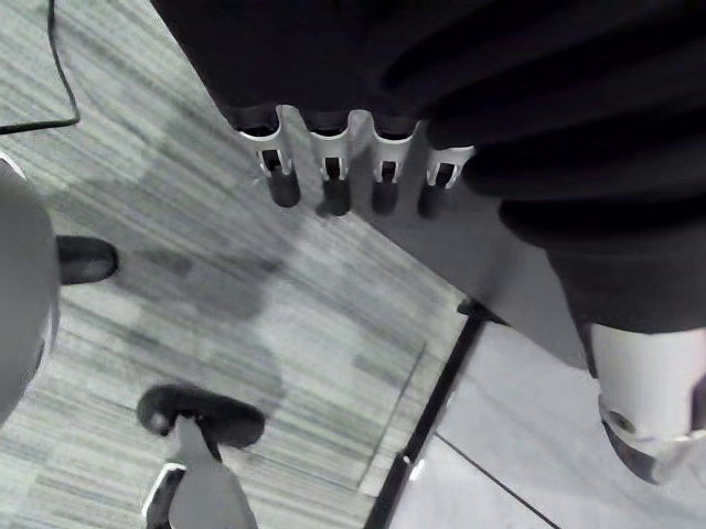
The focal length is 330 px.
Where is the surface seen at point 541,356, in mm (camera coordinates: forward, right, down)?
(590, 313, 145)

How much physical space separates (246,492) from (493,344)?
0.55 metres

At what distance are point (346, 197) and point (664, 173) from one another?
0.14m

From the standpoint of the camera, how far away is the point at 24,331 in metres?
0.21

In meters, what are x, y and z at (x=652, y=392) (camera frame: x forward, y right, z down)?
(0.142, 0.123, 0.050)

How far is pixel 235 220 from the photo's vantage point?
0.59 m

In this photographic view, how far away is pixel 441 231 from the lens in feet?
1.17

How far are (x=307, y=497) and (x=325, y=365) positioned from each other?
10.21 inches

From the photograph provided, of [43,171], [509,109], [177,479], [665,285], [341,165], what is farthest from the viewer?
[43,171]

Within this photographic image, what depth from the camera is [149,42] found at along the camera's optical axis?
0.53m

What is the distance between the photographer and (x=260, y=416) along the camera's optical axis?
0.61m

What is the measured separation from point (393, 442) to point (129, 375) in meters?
0.52

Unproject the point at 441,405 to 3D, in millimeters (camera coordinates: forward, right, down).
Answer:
(717, 168, 280)

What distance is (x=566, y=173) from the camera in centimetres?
6.9

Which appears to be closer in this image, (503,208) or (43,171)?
(503,208)

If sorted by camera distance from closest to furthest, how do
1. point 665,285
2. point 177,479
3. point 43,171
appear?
point 665,285 → point 177,479 → point 43,171

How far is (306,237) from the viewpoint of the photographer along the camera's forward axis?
25.20 inches

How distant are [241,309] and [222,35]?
57.5 centimetres

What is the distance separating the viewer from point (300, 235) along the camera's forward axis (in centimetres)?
63.5

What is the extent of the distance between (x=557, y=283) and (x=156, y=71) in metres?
0.65

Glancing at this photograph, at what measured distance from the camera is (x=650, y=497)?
37.8cm

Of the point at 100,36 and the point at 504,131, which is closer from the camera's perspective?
the point at 504,131

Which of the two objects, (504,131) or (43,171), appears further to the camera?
(43,171)
